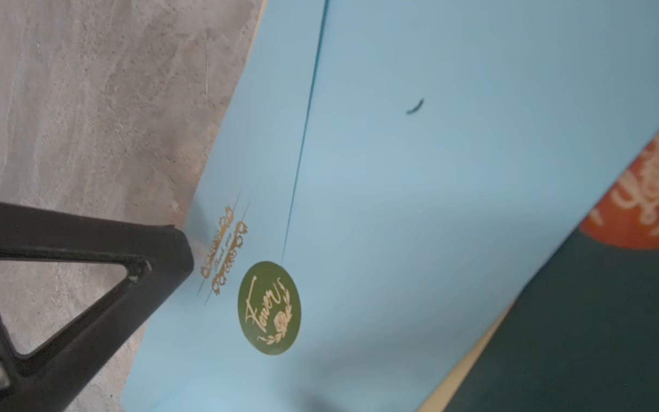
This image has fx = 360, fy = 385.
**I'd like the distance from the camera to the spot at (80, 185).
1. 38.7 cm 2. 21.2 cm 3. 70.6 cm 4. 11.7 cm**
2. 21.2 cm

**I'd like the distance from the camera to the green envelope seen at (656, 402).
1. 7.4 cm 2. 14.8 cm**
1. 7.4 cm

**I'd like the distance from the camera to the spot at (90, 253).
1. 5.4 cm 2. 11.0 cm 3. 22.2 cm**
2. 11.0 cm

